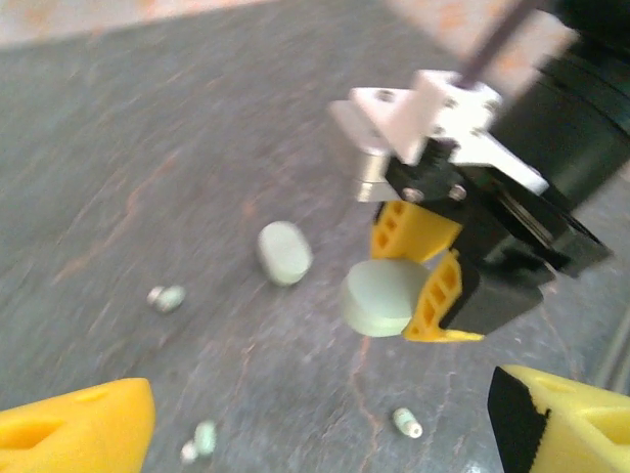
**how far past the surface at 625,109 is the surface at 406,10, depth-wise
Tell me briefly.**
With the surface at 625,109 set to zero depth, the surface at 406,10 sits at 67.4 centimetres.

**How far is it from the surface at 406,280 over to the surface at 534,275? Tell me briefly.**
The surface at 406,280 and the surface at 534,275 sit about 6.4 centimetres from each other.

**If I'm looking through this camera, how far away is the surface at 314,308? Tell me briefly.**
From the viewpoint of this photo, the surface at 314,308 is 37.3 centimetres away.

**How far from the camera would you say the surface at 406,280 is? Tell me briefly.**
The range from the camera to the surface at 406,280 is 22.6 centimetres.

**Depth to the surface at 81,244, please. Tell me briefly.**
Seen from the camera, the surface at 81,244 lies at a depth of 35.0 centimetres.

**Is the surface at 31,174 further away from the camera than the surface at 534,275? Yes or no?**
Yes.

